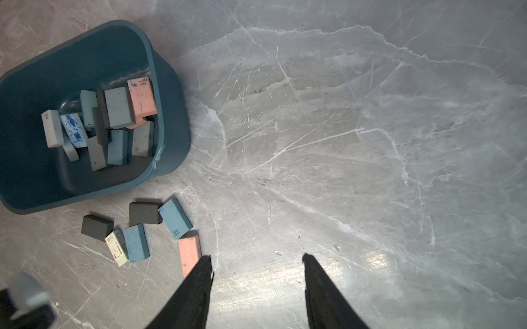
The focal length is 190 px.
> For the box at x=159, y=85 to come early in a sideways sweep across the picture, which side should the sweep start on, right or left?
left
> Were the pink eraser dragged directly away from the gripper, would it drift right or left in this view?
left
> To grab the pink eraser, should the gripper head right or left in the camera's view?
left
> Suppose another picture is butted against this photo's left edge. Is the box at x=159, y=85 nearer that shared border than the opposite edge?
yes
